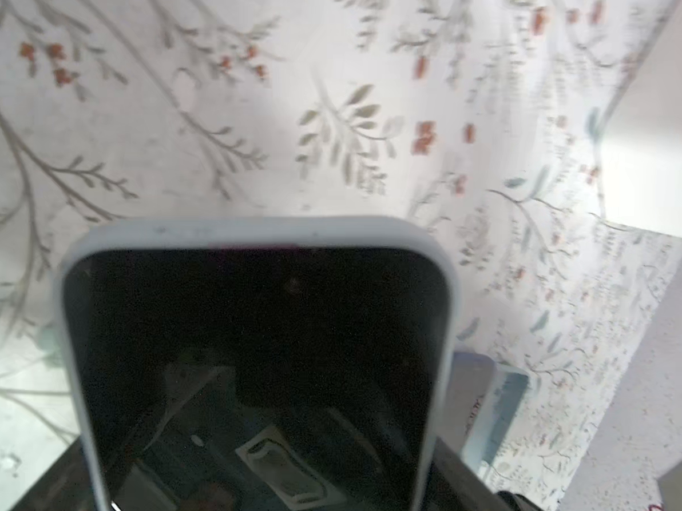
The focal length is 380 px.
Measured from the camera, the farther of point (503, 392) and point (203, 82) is point (503, 392).
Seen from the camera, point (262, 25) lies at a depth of 0.122 metres.
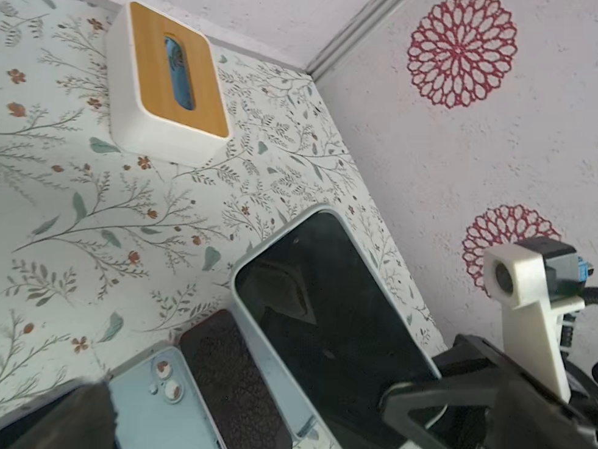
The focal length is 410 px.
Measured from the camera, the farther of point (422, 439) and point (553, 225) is point (553, 225).
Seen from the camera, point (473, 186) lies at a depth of 0.783 metres.
